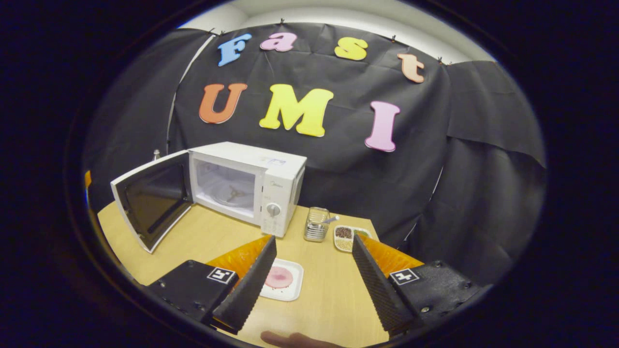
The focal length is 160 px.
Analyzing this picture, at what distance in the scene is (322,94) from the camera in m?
0.72

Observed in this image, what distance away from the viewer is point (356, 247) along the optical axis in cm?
13.0

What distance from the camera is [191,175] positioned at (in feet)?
1.51

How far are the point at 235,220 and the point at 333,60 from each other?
104.3cm

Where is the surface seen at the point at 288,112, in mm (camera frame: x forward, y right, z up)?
(749, -124, 392)

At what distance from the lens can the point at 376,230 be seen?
3.103 ft

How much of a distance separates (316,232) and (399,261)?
47.3 centimetres

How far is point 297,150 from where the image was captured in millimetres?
811

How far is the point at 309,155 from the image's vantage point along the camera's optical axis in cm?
81.7

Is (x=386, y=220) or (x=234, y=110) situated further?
(x=386, y=220)

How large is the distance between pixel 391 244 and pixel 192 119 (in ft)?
5.63

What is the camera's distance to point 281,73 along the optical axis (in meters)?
0.67

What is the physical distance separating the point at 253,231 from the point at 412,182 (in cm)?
91.4

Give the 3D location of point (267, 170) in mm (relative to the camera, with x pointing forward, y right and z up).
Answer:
(449, -132, 24)

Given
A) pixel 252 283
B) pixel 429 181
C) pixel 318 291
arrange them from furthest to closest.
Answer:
pixel 429 181 → pixel 318 291 → pixel 252 283

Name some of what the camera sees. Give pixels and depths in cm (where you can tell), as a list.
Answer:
- counter (329, 295)
- white square plate (292, 287): 30.1 cm
- wire caddy (315, 224)
- condiment tray (349, 237): 57.0 cm

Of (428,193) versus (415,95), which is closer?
(415,95)

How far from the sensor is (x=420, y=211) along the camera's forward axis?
87.3 centimetres
